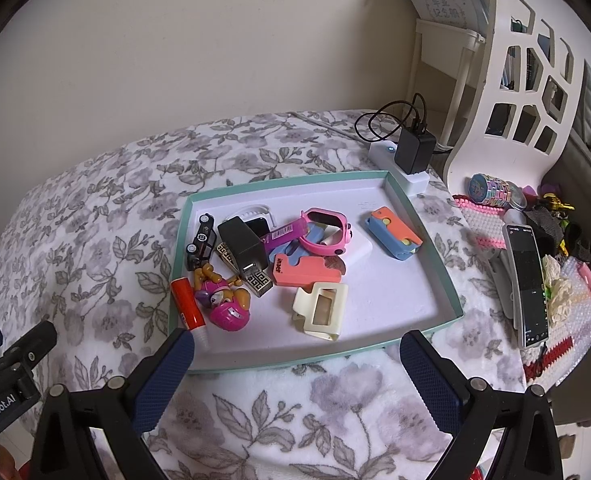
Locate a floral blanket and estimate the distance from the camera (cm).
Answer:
(101,232), 32.9 cm

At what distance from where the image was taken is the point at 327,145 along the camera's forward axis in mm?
434

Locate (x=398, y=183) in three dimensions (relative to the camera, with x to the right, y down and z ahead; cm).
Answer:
(14.3, -8.0, 32.1)

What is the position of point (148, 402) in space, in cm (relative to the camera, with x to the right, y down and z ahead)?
(-5.0, 5.3, 5.9)

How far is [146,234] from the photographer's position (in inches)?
12.63

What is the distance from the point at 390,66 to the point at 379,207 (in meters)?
0.452

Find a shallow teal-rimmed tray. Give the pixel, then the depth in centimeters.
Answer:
(398, 289), 25.4 centimeters

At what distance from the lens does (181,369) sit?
3.38 inches

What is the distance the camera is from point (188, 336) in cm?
9.5

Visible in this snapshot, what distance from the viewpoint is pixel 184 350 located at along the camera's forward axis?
3.56 inches

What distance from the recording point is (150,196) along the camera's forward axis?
0.373 m

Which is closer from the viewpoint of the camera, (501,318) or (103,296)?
(501,318)

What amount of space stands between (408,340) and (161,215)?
0.367m

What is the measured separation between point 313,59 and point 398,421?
67.3 centimetres

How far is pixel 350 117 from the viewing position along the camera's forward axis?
517mm

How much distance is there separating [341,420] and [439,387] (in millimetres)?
158

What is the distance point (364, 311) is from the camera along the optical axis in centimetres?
24.0

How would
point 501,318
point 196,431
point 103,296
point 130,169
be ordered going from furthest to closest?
point 130,169, point 103,296, point 501,318, point 196,431

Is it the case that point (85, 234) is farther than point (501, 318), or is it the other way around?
point (85, 234)
